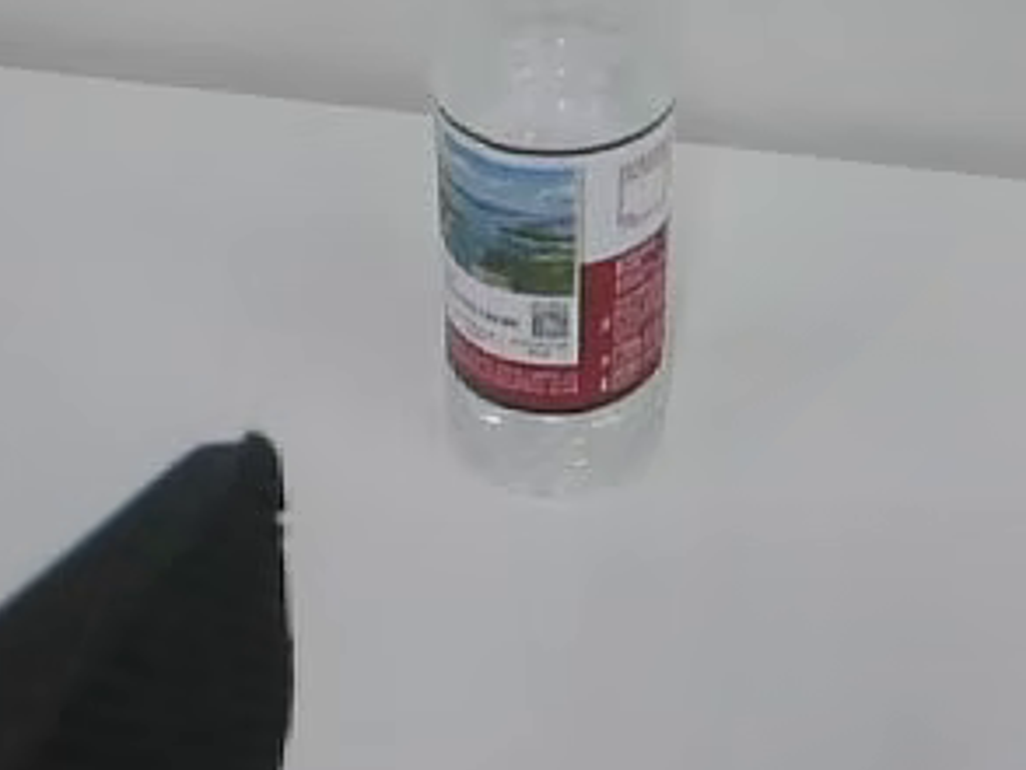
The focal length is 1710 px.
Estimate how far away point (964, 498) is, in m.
0.50
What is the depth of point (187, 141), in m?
0.61
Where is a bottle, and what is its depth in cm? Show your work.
Position in the image: (555, 120)
Edges: (432, 98), (674, 98)
Size in the image = 674 - 432 = 242 px
Actual size ≈ 6.0 cm
Distance = focal length × actual size / size in the image = 1710 × 6.0 / 242 = 42.4 cm
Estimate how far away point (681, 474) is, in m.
0.50
